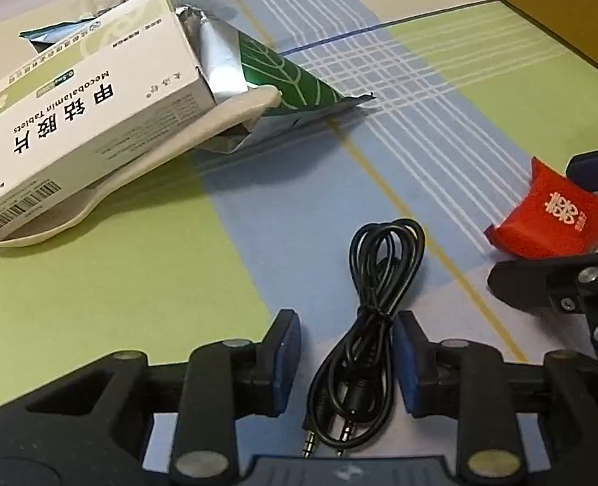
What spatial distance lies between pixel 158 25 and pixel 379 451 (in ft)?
0.57

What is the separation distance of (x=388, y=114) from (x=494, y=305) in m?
0.11

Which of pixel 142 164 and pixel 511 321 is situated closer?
pixel 511 321

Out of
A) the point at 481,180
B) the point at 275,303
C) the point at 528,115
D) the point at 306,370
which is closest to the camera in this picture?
the point at 306,370

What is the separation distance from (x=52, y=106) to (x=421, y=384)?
0.17m

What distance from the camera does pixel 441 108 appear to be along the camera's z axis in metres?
0.24

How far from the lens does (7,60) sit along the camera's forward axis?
28.5cm

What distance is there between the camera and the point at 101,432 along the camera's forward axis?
6.9 centimetres

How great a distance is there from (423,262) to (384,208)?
0.03 m

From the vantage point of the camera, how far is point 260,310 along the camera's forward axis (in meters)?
0.18

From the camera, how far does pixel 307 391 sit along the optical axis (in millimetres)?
153

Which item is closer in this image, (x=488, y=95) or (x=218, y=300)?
(x=218, y=300)

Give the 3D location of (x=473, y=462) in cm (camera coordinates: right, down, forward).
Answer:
(2.3, 3.1, 6.2)

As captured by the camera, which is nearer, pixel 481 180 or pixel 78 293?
pixel 78 293

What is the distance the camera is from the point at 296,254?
19.0 centimetres

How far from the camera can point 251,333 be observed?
17.2 cm

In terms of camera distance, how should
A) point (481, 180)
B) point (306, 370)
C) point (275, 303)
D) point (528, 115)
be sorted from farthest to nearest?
point (528, 115)
point (481, 180)
point (275, 303)
point (306, 370)

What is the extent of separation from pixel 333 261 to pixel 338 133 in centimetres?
7.1

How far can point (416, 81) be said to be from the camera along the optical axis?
25.2cm

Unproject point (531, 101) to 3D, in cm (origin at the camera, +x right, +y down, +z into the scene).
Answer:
(12.4, -7.5, 24.0)

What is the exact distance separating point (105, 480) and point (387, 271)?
0.12 metres

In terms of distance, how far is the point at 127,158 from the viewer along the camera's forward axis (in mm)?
188

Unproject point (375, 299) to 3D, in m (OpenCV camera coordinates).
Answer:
(0.025, 0.018, 0.160)
